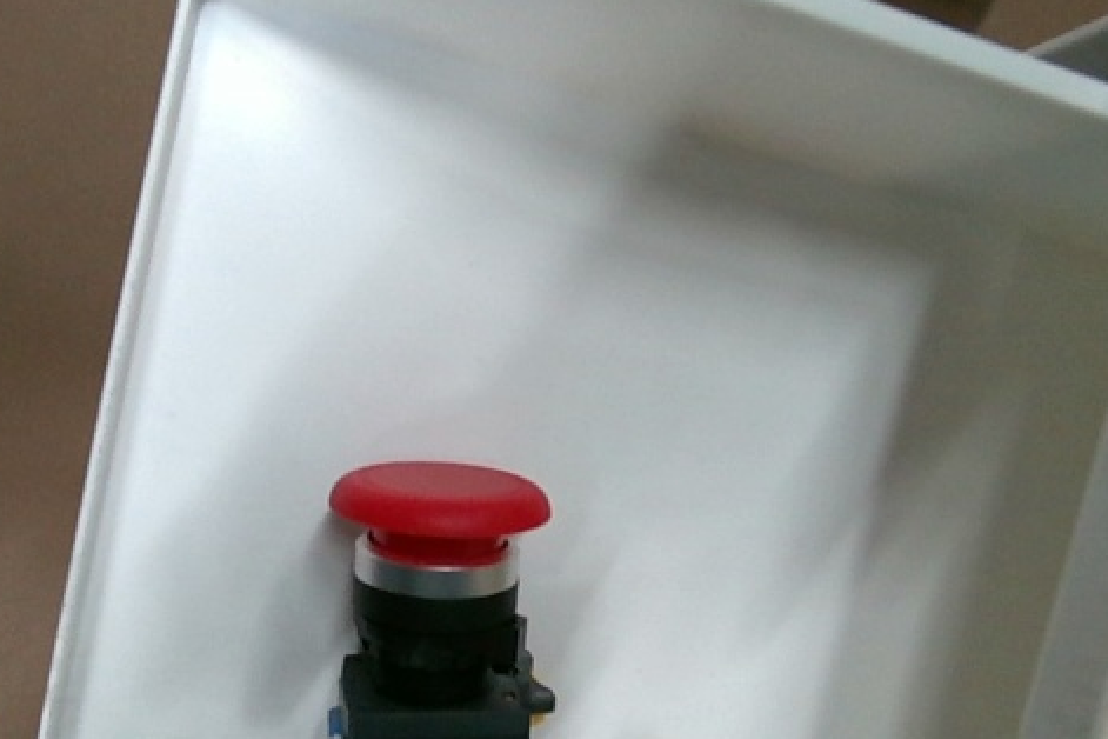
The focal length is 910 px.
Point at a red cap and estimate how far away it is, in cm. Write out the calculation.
Location: (448, 514)
Edge pixels: (339, 514), (549, 514)
Size in pixels = 549 - 339 = 210 px
True size ≈ 3.6 cm
Depth = focal length × true size / size in pixels = 910 × 3.6 / 210 = 15.6 cm
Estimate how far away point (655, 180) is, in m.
0.175
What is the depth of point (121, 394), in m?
0.161
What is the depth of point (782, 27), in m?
0.130
